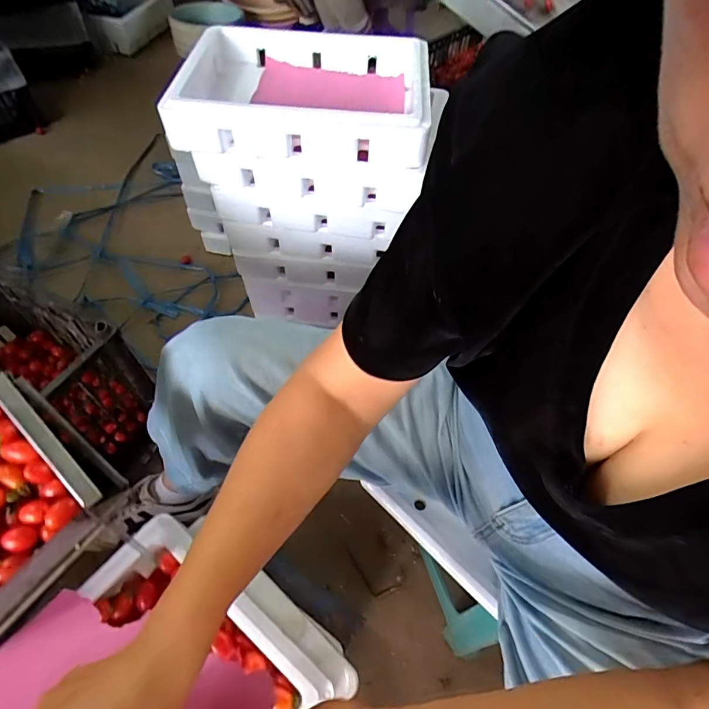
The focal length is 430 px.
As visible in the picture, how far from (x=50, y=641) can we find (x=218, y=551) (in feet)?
0.674

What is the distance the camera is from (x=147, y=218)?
1283mm

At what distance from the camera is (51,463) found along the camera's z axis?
38.6 cm

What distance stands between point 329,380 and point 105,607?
34.5cm

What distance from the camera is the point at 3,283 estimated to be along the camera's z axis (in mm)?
769

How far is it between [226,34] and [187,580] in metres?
0.769

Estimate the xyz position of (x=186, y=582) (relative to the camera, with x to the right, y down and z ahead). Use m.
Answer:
(-0.112, 0.151, 0.287)

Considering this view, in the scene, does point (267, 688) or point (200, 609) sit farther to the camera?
point (267, 688)

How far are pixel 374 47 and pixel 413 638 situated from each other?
940mm

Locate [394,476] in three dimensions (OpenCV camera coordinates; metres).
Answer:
(0.047, 0.143, 0.507)

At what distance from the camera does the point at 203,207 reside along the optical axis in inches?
42.92

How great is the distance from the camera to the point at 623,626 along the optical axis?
1.223 feet

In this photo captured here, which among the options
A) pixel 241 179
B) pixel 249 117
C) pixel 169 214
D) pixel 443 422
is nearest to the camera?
pixel 443 422

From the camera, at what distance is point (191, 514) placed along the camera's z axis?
76.3 centimetres

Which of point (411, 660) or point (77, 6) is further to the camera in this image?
point (77, 6)

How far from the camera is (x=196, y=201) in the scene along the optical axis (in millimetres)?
1082

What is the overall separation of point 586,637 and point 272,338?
0.403 meters

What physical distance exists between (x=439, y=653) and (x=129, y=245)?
122.3cm

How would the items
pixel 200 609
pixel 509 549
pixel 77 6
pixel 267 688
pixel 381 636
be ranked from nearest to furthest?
pixel 200 609 < pixel 267 688 < pixel 509 549 < pixel 381 636 < pixel 77 6

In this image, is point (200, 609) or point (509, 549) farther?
point (509, 549)

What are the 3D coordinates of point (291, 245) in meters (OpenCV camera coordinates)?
(-0.107, -0.184, 0.734)

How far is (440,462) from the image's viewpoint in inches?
19.11

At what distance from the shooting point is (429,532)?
535 millimetres
